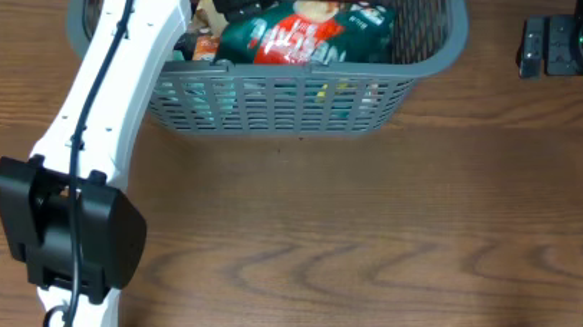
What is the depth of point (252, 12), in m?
0.734
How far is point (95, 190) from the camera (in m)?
0.470
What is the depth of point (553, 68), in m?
0.703
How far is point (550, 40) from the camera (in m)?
0.702
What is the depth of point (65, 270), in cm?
52.7
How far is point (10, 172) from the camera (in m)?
0.474
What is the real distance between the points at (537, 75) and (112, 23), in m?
0.469
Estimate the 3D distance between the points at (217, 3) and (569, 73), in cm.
38.8
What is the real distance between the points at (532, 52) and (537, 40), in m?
0.014
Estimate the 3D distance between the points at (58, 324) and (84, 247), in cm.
12.4
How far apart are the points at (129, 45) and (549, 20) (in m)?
0.450
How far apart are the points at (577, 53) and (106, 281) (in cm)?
51.5
